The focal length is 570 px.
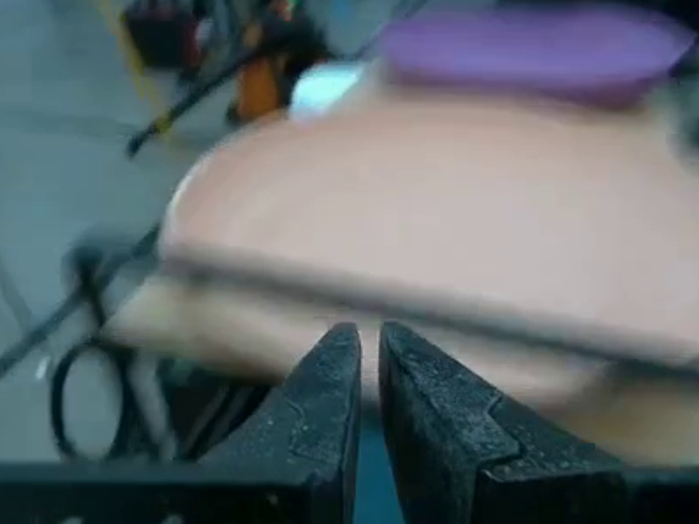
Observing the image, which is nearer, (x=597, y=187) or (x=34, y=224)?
(x=597, y=187)

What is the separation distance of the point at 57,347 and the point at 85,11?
14.161ft

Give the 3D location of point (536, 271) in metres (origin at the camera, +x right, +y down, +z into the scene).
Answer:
(0.066, 0.003, 0.208)

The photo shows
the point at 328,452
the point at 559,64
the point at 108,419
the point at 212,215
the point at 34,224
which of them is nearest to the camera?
the point at 328,452

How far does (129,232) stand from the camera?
6.436 ft

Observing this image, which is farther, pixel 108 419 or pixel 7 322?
pixel 7 322

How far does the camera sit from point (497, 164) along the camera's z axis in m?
0.244

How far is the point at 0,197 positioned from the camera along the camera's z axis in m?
2.198

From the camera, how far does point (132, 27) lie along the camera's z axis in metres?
3.236

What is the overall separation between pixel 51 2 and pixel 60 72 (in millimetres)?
2197

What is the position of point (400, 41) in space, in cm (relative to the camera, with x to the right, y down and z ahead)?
(3.2, -14.2, 36.8)

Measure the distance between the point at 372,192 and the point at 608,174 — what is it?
9.4 centimetres

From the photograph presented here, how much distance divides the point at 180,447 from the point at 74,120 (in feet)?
9.734

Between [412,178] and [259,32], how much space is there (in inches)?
91.26

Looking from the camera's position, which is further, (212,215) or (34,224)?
(34,224)

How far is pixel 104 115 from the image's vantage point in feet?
9.363

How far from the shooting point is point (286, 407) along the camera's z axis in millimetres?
71

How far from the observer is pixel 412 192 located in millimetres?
234

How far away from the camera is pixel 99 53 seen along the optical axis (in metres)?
3.770

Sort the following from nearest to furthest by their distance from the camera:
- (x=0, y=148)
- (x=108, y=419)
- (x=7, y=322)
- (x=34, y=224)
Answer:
(x=108, y=419) < (x=7, y=322) < (x=34, y=224) < (x=0, y=148)

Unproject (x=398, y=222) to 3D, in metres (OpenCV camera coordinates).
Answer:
(0.019, -0.016, 0.224)

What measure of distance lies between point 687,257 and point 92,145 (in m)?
2.770

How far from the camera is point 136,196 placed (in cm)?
216.4
